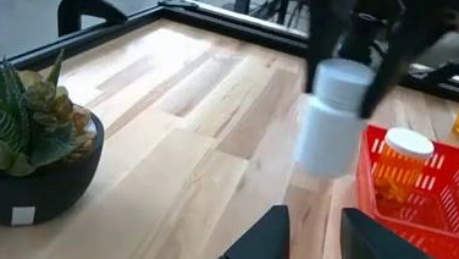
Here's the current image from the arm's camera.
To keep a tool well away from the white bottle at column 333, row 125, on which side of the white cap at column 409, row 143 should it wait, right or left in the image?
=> Right
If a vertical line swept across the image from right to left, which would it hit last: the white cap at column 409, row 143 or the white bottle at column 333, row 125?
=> The white bottle
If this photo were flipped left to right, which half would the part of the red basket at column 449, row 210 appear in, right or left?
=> Left
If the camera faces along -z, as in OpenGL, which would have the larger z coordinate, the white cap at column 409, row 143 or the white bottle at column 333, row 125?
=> The white bottle
